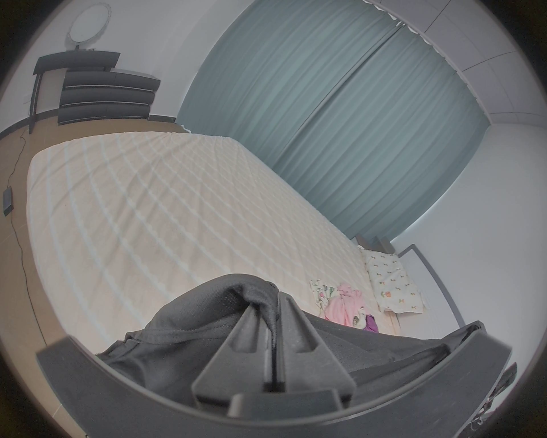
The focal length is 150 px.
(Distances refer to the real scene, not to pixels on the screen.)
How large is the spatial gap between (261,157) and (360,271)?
150.5 centimetres

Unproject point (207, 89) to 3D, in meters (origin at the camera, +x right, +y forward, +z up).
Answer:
(-0.849, 1.453, 1.700)

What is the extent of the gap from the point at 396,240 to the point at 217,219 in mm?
1891

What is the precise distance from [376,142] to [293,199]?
3.551 ft

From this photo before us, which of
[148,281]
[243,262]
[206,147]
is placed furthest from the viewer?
[206,147]

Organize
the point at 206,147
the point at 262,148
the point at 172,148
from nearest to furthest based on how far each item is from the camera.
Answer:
the point at 172,148 < the point at 206,147 < the point at 262,148

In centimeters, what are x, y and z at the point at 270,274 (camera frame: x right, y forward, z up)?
(-0.6, 47.9, -18.6)

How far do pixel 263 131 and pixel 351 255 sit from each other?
152.4cm

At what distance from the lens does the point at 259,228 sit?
2.007ft

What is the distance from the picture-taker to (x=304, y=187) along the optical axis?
5.282 feet

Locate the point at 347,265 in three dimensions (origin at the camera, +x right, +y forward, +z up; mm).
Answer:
(503, 905, -312)

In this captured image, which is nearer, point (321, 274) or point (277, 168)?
point (321, 274)

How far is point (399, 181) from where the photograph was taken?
1.24 meters

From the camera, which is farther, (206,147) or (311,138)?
(311,138)

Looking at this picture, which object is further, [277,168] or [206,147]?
[277,168]

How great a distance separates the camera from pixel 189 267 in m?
0.33

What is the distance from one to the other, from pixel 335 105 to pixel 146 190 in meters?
1.65

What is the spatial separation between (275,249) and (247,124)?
5.129 ft

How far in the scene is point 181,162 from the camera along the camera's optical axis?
58.3 cm

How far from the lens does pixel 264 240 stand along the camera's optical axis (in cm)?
57.9

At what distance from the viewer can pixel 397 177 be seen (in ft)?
4.05

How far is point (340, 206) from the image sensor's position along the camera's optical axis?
1563mm

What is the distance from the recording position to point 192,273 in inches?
12.74
